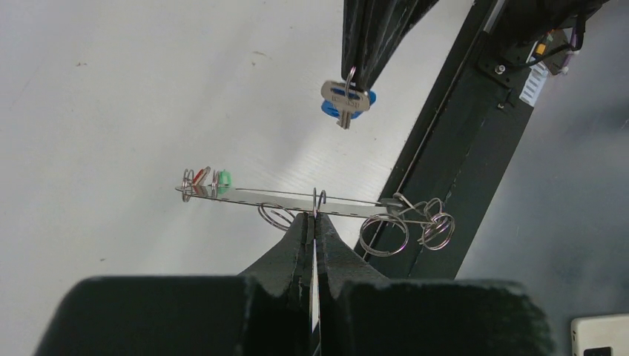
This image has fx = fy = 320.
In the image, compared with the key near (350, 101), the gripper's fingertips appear lower.
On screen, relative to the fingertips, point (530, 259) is lower.
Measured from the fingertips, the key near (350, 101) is 2.3 in away.
